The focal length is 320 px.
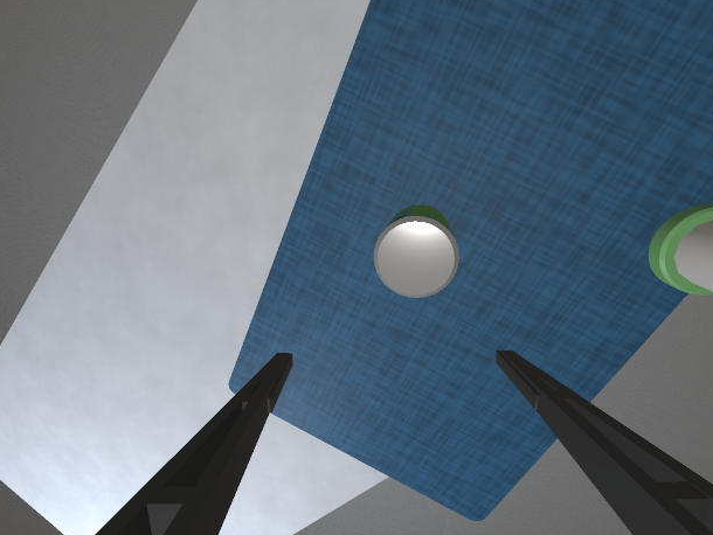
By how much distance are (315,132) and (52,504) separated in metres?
0.955

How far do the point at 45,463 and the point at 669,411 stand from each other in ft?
5.905

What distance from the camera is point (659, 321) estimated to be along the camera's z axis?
350 millimetres

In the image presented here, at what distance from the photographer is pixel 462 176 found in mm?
352

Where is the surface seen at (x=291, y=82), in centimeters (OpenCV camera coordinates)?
(-7.3, -20.9, 36.2)

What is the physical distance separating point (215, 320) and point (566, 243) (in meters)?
0.469

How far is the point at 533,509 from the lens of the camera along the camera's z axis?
1.349 meters

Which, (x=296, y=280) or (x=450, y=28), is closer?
(x=450, y=28)

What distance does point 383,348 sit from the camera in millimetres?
432

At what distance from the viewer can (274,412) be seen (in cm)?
50.3

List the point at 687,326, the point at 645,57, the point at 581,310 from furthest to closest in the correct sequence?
the point at 687,326 → the point at 581,310 → the point at 645,57

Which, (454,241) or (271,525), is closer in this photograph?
(454,241)

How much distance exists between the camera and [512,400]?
1.357 ft

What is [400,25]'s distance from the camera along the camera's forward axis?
324mm

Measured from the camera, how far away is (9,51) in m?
1.259

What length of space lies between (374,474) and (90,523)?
2.171 feet

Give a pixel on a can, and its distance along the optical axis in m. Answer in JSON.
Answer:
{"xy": [416, 252], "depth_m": 0.275}

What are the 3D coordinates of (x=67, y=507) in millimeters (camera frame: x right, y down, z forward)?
(-612, 508, 695)
